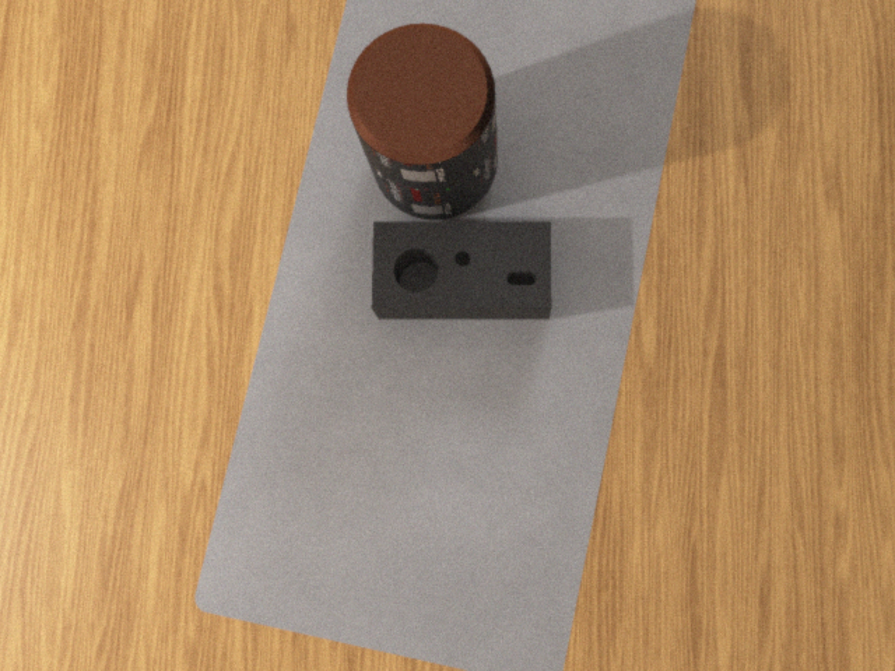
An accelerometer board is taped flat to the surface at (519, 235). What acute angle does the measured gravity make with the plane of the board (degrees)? 90 deg.
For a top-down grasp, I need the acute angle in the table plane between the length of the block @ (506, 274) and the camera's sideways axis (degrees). 1 deg.
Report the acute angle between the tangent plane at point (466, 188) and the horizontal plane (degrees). 90 deg.
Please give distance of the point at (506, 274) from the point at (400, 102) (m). 0.12m.
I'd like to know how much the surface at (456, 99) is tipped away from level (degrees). 0 deg.
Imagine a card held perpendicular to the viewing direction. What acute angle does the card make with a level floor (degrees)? 10 deg.
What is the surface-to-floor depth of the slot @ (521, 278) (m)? 0.01m.
